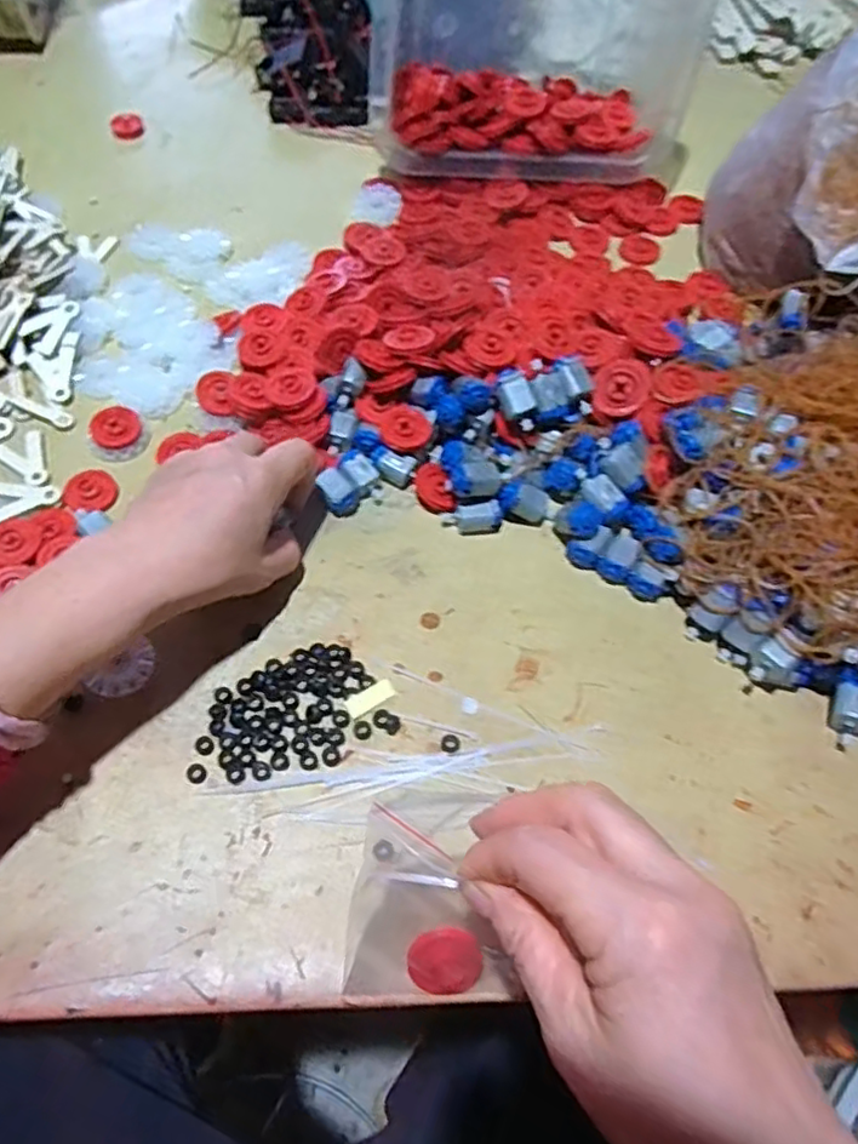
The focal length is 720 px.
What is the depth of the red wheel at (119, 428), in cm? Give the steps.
Opposite edges: (88, 428), (143, 428)
Real size ≈ 3.6 cm
Size in pixels = 143 − 88 = 55 px
Distance from the camera = focal length × real size / size in pixels = 720 × 3.6 / 55 = 47.1 cm
